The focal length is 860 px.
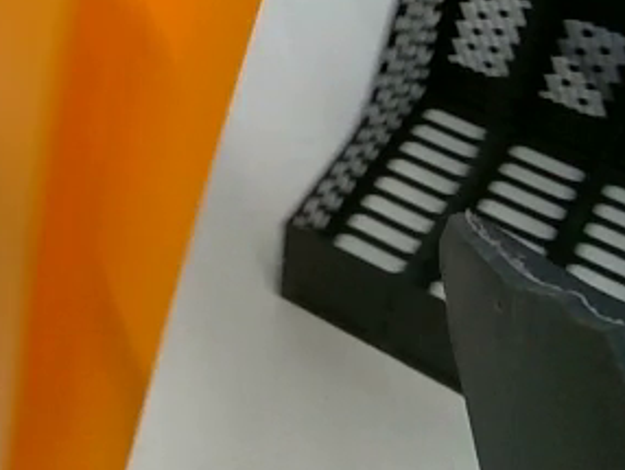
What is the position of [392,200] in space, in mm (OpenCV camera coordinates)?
(64, -30, 709)

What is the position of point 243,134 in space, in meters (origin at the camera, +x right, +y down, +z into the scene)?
(-0.061, -0.089, 0.751)

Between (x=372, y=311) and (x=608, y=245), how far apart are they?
21.6 centimetres

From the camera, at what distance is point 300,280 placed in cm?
63.6

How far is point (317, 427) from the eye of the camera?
0.59 meters

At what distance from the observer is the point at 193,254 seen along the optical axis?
67.0 centimetres

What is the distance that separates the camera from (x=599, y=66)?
26.19 inches

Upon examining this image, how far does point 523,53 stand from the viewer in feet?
2.24

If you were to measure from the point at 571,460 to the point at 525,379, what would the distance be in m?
0.02

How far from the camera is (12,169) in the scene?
173 mm

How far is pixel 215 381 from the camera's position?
23.90 inches

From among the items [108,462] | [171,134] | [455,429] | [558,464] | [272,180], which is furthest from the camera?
[272,180]

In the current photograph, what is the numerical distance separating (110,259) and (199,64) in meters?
0.06

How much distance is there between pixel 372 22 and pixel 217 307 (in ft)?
1.19

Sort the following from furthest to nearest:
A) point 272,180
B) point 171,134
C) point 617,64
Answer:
1. point 272,180
2. point 617,64
3. point 171,134

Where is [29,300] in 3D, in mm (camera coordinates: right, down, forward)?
(-64, 15, 193)

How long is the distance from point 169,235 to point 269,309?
1.585 feet

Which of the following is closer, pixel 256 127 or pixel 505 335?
pixel 505 335

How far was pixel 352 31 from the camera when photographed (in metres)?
0.84

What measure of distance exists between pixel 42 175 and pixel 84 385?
0.06 meters

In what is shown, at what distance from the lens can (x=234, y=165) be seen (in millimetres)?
729

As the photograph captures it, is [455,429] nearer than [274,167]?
Yes

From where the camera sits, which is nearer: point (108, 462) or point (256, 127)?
point (108, 462)
